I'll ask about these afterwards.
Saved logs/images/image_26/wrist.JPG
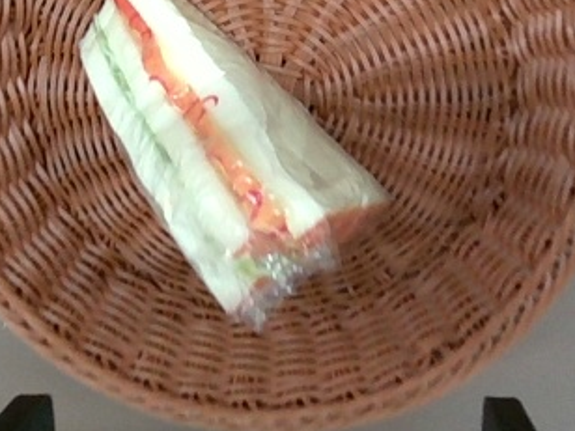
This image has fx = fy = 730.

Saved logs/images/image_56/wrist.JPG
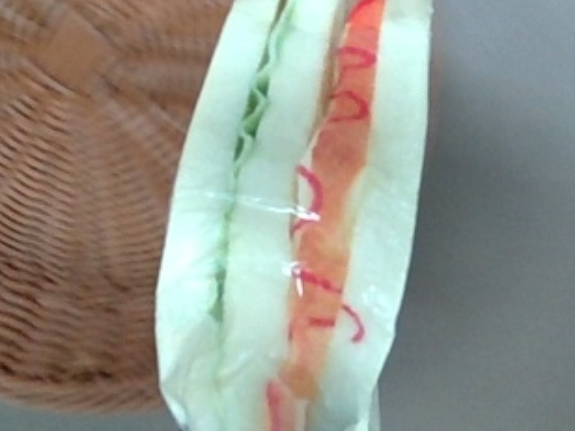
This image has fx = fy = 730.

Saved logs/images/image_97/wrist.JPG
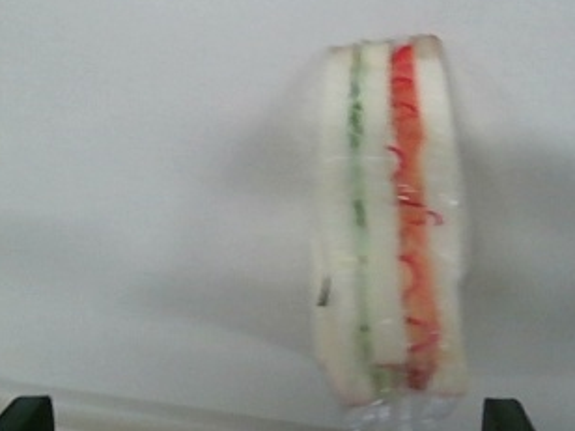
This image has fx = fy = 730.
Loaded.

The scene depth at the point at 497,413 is 13.7 centimeters.
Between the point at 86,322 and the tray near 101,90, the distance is 11.1 centimeters.
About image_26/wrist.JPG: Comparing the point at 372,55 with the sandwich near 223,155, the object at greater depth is the point at 372,55.
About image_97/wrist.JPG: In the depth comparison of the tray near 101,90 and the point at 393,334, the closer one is the point at 393,334.
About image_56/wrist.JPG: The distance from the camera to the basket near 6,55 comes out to 32.1 centimeters.
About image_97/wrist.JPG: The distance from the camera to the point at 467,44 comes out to 29.8 centimeters.
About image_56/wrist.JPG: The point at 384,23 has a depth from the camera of 15.2 centimeters.
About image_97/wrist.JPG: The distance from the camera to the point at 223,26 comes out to 30.7 centimeters.
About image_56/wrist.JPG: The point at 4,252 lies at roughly 33.9 centimeters from the camera.
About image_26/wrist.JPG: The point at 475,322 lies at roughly 30.9 centimeters from the camera.
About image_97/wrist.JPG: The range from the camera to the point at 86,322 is 35.3 centimeters.
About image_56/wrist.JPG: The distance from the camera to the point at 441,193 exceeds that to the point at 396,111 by 17.4 centimeters.
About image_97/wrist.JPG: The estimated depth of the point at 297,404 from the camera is 35.4 centimeters.
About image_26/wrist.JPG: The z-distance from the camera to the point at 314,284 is 34.9 centimeters.
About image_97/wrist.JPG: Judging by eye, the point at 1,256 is 34.8 centimeters from the camera.
